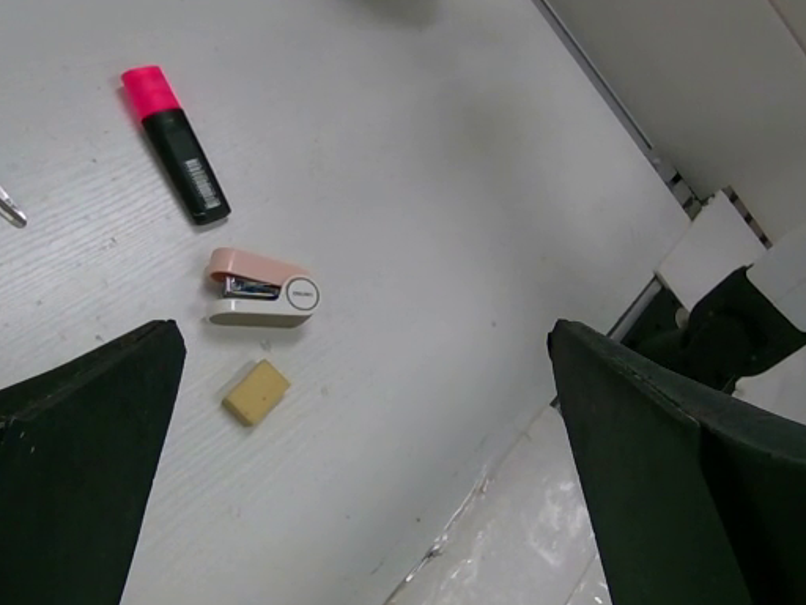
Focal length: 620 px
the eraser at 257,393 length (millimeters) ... 34
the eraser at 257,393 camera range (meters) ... 0.34
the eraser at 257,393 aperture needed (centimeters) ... 2
